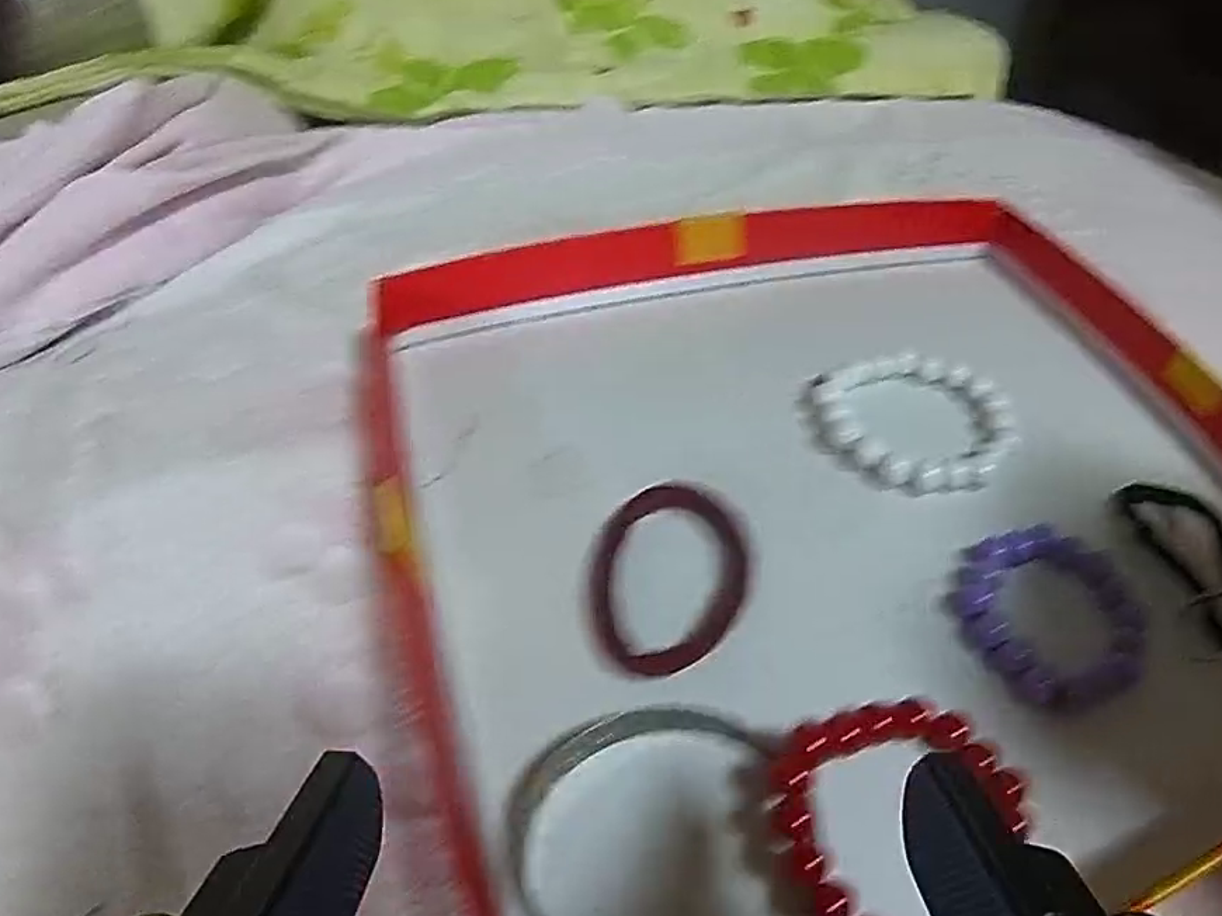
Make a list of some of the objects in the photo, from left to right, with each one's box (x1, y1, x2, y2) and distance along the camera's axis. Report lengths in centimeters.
dark red bracelet: [589, 483, 750, 679], 21.5 cm
white beaded bracelet: [802, 353, 1013, 495], 25.1 cm
purple beaded bracelet: [952, 525, 1146, 712], 19.5 cm

